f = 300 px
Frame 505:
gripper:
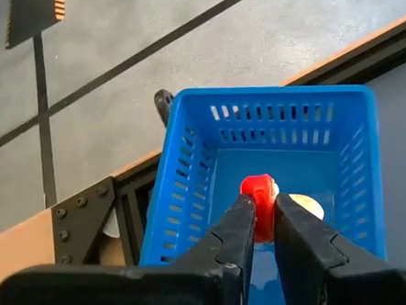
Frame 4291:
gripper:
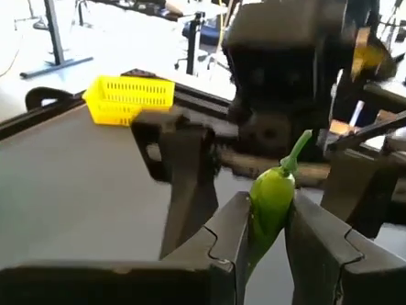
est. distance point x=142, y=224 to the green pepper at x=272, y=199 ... 0.33 m
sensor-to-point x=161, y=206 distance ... 0.42 m
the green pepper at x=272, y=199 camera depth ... 0.09 m
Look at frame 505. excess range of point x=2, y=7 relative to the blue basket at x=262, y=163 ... 2.41 m
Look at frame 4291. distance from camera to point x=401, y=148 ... 0.12 m
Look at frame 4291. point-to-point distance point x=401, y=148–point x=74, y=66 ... 3.41 m
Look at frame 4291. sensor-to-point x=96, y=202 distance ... 0.42 m
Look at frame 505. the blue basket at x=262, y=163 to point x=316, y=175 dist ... 0.04 m
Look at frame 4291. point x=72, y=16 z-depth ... 3.84 m
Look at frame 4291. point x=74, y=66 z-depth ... 3.13 m
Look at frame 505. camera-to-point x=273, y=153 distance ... 0.21 m
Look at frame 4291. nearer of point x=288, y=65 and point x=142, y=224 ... point x=288, y=65
